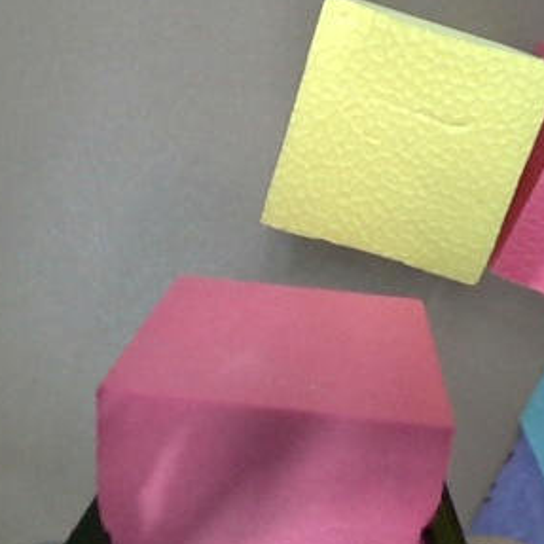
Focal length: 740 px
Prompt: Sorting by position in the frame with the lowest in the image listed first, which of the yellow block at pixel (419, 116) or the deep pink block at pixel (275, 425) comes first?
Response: the deep pink block

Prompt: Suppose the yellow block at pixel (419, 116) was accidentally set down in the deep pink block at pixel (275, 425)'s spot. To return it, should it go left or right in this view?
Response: right

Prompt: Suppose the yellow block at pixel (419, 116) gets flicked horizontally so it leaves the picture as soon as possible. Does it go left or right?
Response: right

